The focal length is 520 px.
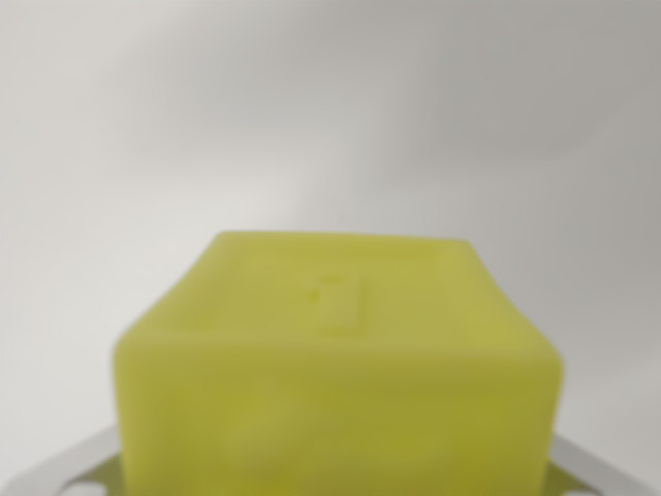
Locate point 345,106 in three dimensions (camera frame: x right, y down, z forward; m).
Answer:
(0.003, -0.057, 0.210)

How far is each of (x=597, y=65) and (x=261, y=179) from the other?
0.14 m

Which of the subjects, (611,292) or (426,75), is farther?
(611,292)

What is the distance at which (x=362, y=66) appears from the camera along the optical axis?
20.6 centimetres

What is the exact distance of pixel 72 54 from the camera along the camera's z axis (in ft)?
0.68

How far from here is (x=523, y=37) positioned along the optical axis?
201 mm

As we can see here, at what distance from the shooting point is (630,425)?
250mm

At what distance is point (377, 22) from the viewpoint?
201mm

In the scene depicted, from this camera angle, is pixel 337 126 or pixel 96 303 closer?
pixel 337 126

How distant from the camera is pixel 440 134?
0.697 ft

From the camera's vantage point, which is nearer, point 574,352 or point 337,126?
point 337,126

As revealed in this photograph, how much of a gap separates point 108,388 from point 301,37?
0.590ft

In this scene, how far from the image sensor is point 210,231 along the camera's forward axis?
8.89 inches

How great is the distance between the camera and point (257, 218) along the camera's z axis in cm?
22.4

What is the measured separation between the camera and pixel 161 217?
0.22 meters

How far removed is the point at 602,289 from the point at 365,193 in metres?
0.11

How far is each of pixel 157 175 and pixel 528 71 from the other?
155 mm

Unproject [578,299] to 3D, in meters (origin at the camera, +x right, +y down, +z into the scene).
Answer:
(0.106, 0.022, 0.232)

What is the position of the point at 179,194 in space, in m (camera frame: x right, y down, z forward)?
(-0.067, -0.023, 0.221)

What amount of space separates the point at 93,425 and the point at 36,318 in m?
0.06
